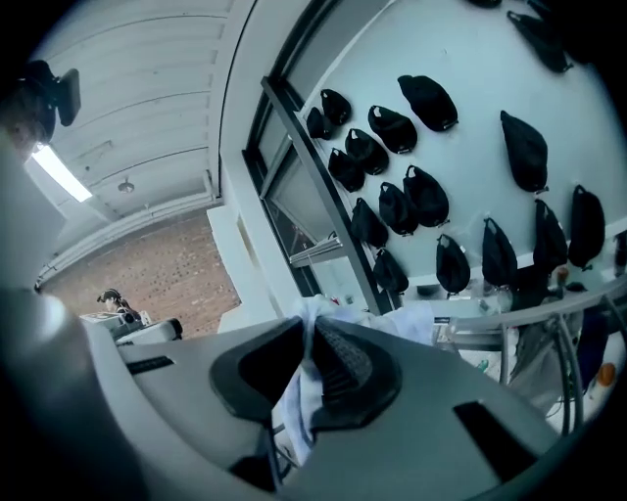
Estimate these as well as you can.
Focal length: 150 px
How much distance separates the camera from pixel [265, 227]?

The depth is 157.5cm.

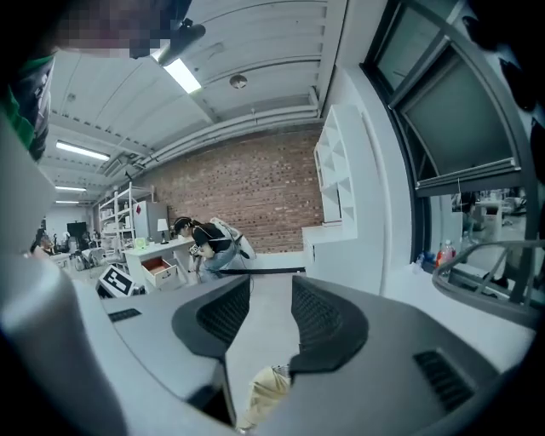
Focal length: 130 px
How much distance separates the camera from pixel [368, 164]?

The depth is 85.8cm.

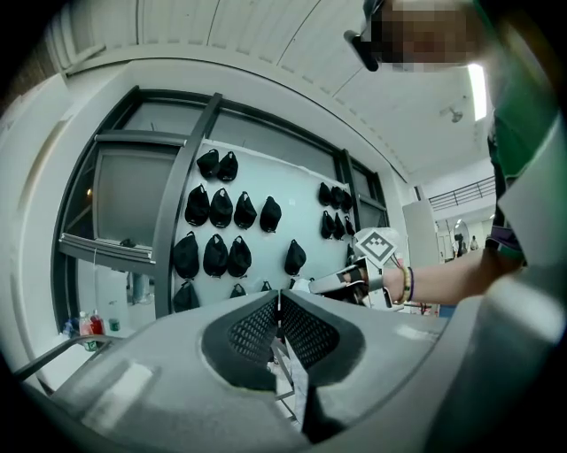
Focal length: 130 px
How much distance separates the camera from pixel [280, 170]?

The depth is 116.9cm.

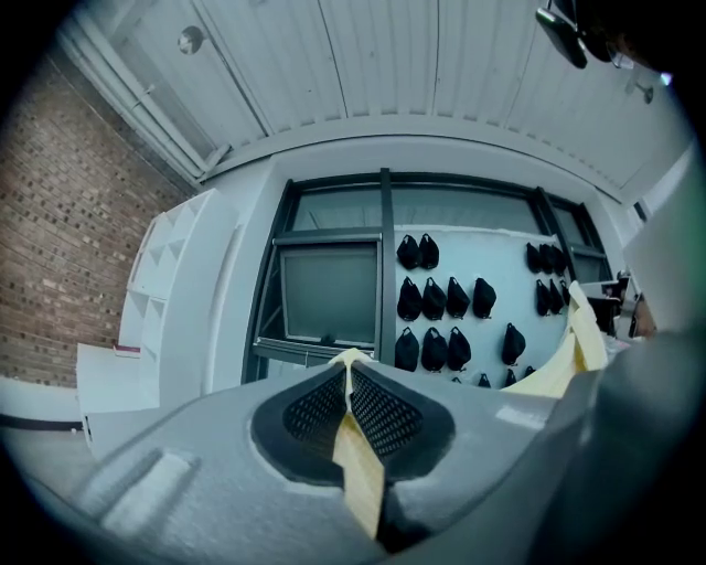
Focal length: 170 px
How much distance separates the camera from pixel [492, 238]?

The depth is 107.2cm.

